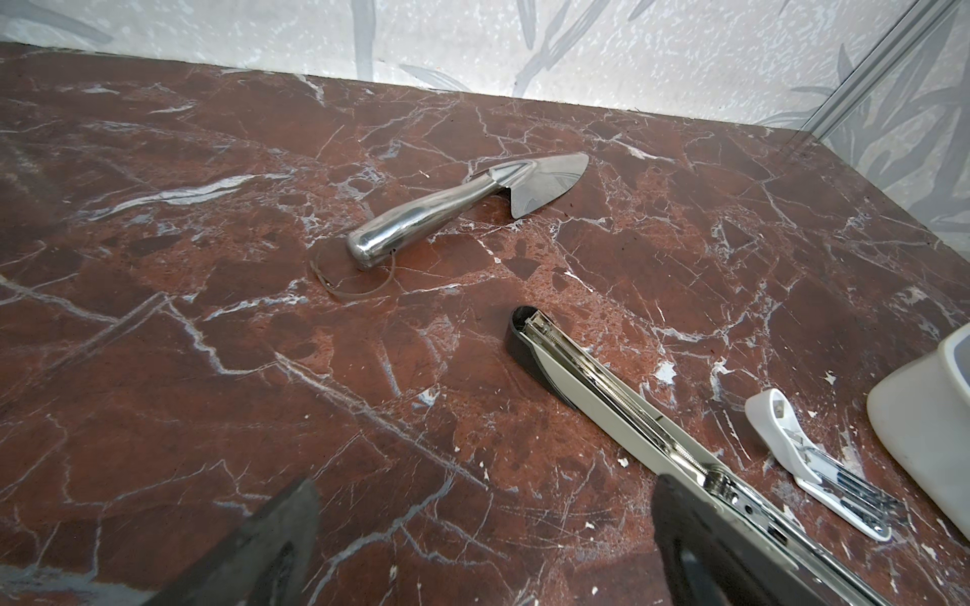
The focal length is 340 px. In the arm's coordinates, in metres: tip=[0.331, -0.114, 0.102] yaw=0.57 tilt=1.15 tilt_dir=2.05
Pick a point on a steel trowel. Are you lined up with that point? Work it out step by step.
Steel trowel: pixel (461, 205)
Going straight down, the gripper lands at: (441, 539)
Offset right in the picture ≈ -0.002 m
Offset up in the picture ≈ 0.204 m
Picture right, in the arm's axes = (cos(yaw), sin(yaw)) = (cos(0.57), sin(0.57)) = (0.842, 0.540)
Picture up, in the arm's axes = (-sin(yaw), cos(yaw)) = (-0.540, 0.842)
Move = offset right × picture right + offset up × picture up = -0.002 × (0.842, 0.540) + 0.204 × (-0.540, 0.842) = (-0.112, 0.171) m
Target = tip + move = (0.331, -0.114) + (-0.112, 0.171) = (0.219, 0.057) m
Length of the move = √((-0.112)² + 0.171²) = 0.204 m
Lined up (within 0.02 m)? 0.204 ≥ 0.02, so no
